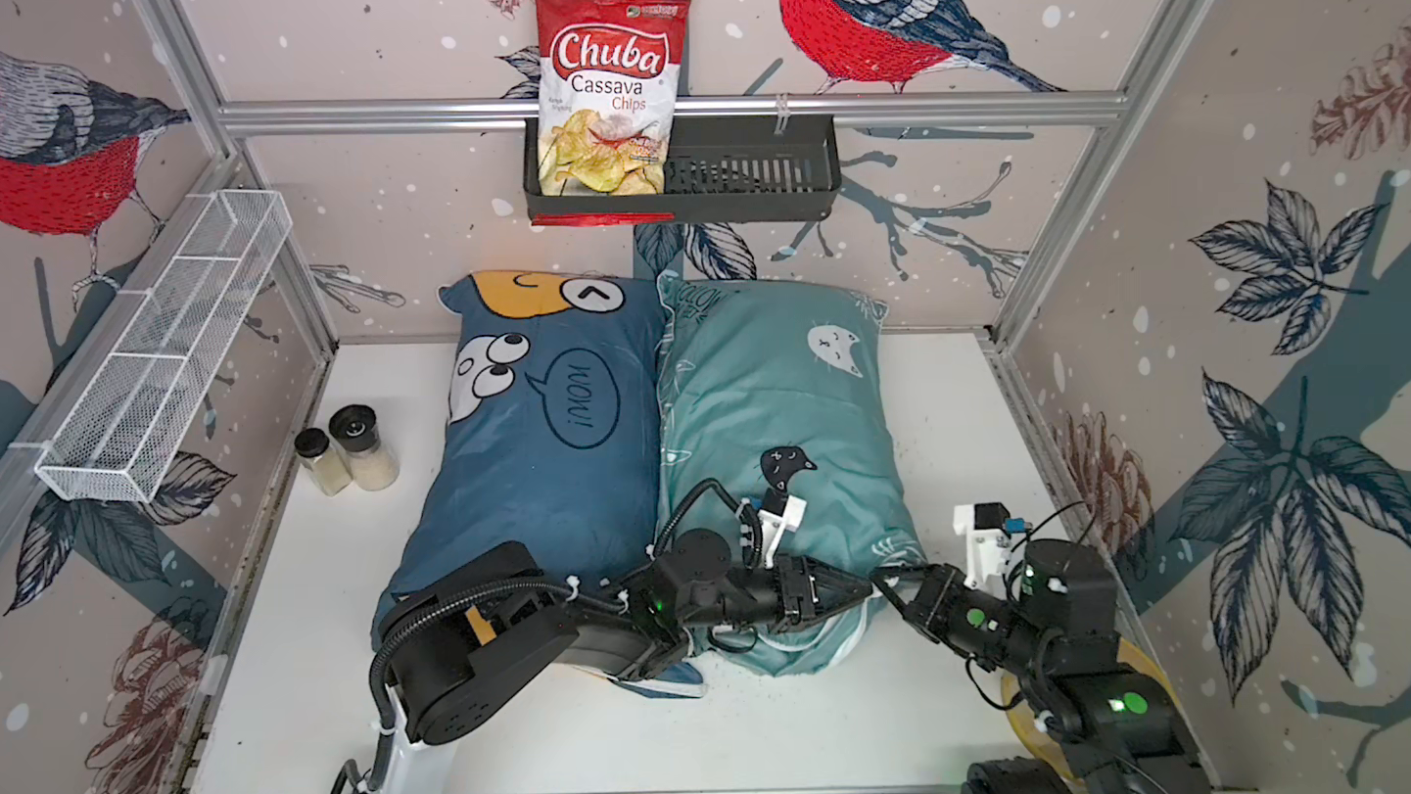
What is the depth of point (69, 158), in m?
0.735
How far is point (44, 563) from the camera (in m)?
0.693
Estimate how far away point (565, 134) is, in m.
0.884
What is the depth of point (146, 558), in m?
0.834
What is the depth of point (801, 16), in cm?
89.7
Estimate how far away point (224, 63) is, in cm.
91.2
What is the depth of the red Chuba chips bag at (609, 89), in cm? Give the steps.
Opposite edges: (540, 89), (678, 89)
Physical span: about 16.7 cm
Apparent span = 678 - 540 = 138 px
Focal length: about 710 px
Depth = focal length * physical span / apparent span = 710 * 16.7 / 138 = 85.9 cm
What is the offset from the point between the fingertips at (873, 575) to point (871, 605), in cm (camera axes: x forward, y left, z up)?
0.4, 0.1, -3.4
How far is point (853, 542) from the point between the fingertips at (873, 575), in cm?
9.1
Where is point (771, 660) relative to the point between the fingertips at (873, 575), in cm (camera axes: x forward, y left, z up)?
7.7, 9.4, -12.0
